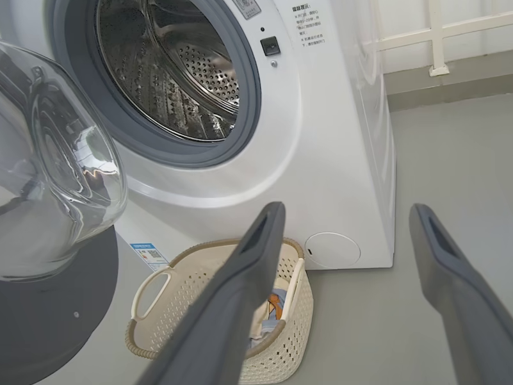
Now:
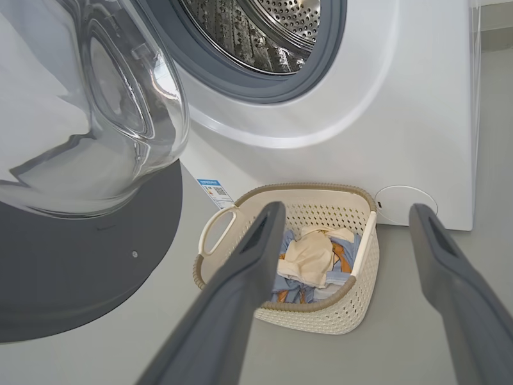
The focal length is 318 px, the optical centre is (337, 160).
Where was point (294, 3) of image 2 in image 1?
[224, 76]
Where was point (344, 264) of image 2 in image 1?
[279, 311]
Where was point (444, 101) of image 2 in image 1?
[347, 159]
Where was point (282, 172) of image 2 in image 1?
[216, 230]
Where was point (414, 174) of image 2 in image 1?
[334, 221]
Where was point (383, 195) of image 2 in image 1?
[312, 242]
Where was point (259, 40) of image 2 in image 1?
[193, 109]
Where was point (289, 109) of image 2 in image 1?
[220, 171]
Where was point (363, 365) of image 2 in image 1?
out of view
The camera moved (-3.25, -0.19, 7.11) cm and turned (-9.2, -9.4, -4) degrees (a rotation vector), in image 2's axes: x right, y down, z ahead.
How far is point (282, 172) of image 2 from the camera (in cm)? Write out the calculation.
Same point in image 1: (216, 230)
Lens distortion: small
With the camera's turn undone = (216, 230) rotated by (9.2, 9.4, 4) degrees = (272, 170)
Shift in x = 272 - 282 = -10 px
Pixels from centre = 272 - 337 = -65 px
Depth = (focal length * move right - pixels from centre * move ahead) / shift = (318 * (-3.25) - (-65) * 7.11) / (-10) = (-1033.5 - (-462.15)) / (-10) = -571.35 / (-10) = 57.1 cm
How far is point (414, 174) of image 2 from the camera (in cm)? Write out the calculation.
Same point in image 1: (334, 221)
Lens distortion: small
With the camera's turn undone = (334, 221) rotated by (9.2, 9.4, 4) degrees = (384, 171)
Shift in x = 384 - 414 = -30 px
Pixels from centre = 384 - 337 = 47 px
Depth = (focal length * move right - pixels from centre * move ahead) / shift = (318 * (-3.25) - 47 * 7.11) / (-30) = (-1033.5 - 334.17) / (-30) = -1367.67 / (-30) = 45.6 cm
